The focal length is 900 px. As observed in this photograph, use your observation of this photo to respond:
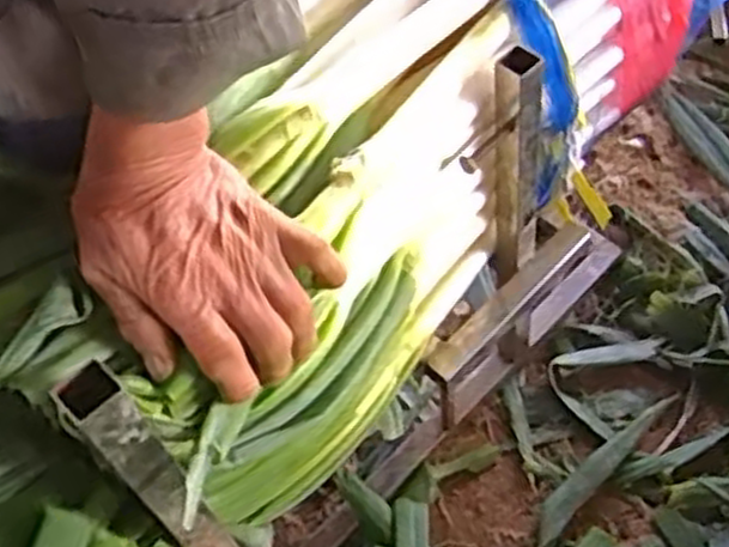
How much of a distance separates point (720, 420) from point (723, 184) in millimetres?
320

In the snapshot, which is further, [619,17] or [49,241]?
[619,17]

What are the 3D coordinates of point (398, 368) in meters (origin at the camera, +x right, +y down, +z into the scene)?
(0.028, 0.074, 0.708)

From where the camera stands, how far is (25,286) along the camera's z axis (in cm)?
50.2

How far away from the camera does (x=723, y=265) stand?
98.0 cm

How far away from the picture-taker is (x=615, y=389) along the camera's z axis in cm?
92.4

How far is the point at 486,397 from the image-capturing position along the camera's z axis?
93.1 centimetres

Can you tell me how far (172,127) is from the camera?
0.477 m

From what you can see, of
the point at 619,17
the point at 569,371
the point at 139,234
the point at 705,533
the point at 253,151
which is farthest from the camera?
the point at 569,371

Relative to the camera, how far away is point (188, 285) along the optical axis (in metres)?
0.480

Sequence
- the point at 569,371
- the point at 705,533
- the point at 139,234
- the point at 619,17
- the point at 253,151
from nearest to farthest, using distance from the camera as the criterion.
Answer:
1. the point at 139,234
2. the point at 253,151
3. the point at 619,17
4. the point at 705,533
5. the point at 569,371

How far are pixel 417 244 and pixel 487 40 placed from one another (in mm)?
155

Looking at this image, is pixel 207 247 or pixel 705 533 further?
pixel 705 533

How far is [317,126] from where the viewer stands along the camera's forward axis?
549 mm

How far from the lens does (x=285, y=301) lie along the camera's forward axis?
49.4 centimetres

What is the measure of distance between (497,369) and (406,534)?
201 mm

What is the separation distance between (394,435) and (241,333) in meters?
0.443

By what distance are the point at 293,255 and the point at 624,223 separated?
0.614m

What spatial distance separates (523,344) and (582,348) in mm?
85

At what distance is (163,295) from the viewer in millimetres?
478

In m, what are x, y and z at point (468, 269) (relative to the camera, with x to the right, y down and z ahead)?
(0.089, -0.003, 0.756)

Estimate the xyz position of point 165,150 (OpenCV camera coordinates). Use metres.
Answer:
(-0.100, -0.064, 0.486)
